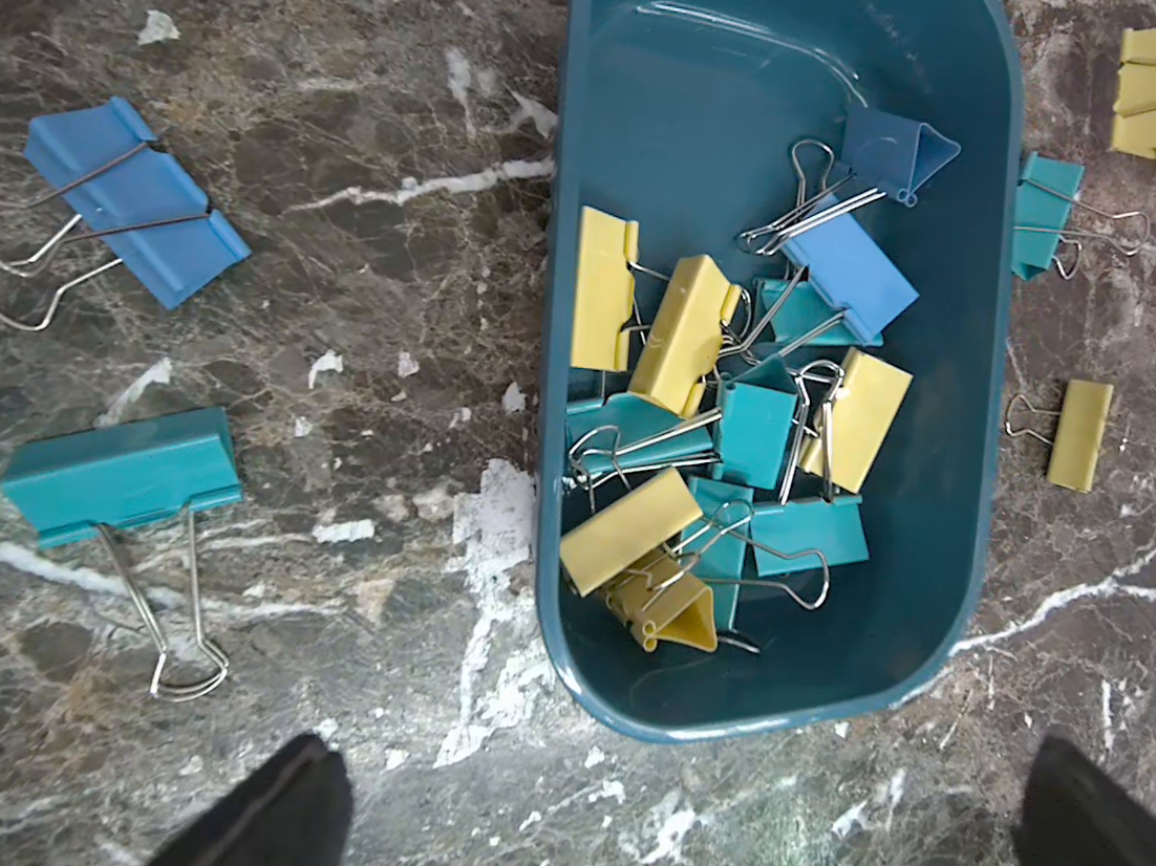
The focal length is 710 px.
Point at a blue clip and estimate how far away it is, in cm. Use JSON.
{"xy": [893, 151], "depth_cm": 26.5}
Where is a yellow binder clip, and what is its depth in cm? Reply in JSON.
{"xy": [683, 347], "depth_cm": 25.0}
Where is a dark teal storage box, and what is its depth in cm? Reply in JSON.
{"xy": [767, 2], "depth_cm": 26.3}
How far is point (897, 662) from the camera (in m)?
0.252
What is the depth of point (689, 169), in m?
0.269
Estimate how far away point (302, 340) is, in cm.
22.4
